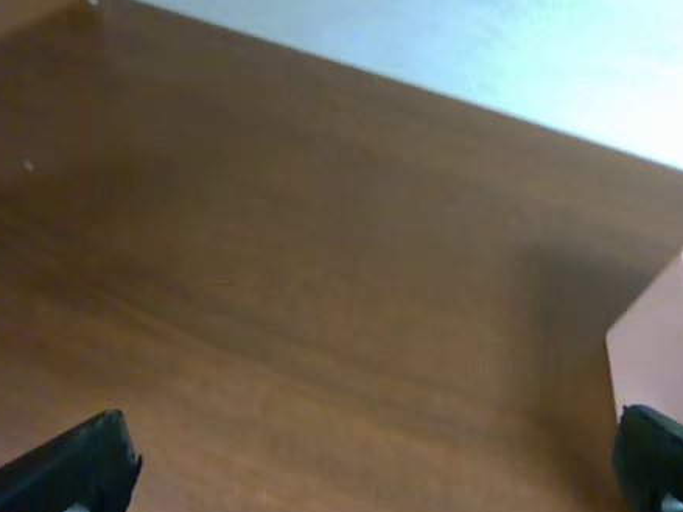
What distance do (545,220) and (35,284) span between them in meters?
0.429

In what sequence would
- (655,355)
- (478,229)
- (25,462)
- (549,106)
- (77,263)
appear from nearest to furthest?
1. (25,462)
2. (655,355)
3. (77,263)
4. (478,229)
5. (549,106)

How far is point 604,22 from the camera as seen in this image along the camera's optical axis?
1.629 feet

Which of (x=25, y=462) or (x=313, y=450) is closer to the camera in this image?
(x=25, y=462)

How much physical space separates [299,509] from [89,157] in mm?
352

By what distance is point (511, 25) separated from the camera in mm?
532

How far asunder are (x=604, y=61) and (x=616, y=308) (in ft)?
0.924

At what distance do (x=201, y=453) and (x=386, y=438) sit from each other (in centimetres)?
11.2

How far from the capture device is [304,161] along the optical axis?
49.6 centimetres

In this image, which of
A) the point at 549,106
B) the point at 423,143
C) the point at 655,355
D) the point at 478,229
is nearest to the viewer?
the point at 655,355

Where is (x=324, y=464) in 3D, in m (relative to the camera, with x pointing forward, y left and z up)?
(0.304, 0.010, -0.125)

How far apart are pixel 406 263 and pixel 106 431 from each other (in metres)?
0.344

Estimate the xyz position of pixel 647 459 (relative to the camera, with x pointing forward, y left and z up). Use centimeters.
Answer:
(8.1, -5.2, -3.4)

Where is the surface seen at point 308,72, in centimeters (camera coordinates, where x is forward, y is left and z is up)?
(60.9, 3.8, 22.0)

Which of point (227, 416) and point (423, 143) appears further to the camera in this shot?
point (423, 143)

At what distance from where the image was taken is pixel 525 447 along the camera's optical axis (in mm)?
321

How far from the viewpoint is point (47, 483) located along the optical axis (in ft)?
0.245

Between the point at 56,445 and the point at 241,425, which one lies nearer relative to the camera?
the point at 56,445

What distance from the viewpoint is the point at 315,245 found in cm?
42.3

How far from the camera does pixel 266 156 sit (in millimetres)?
493

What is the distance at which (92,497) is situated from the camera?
8.6cm

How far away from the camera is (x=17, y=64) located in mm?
548

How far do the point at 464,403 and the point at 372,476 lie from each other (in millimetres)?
81
